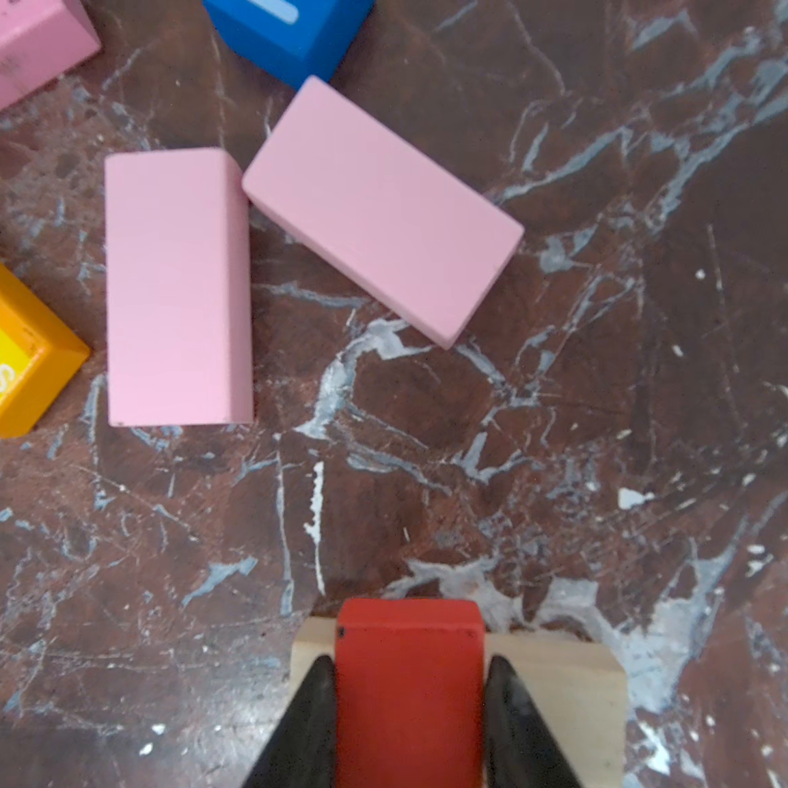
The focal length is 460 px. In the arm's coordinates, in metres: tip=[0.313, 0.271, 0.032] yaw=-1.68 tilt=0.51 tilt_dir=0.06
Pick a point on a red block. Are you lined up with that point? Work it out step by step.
Red block: pixel (409, 702)
Where the gripper would land: (400, 677)
Offset right in the image: about 0.002 m
Offset up in the image: about 0.000 m
Image right, in the arm's axes = (cos(yaw), sin(yaw)) = (cos(-1.68), sin(-1.68)) = (-0.109, -0.994)
Image up, in the arm's axes = (-sin(yaw), cos(yaw)) = (0.994, -0.109)
Move = offset right * image right + offset up * image up = 0.002 * (-0.109, -0.994) + 0.000 * (0.994, -0.109) = (0.000, -0.002) m
Goal = tip + move = (0.313, 0.271) + (0.000, -0.002) = (0.313, 0.269) m
Length of the move = sqrt(0.000^2 + (-0.002)^2) = 0.002 m
Lined up (within 0.02 m)? 0.002 < 0.02, so yes
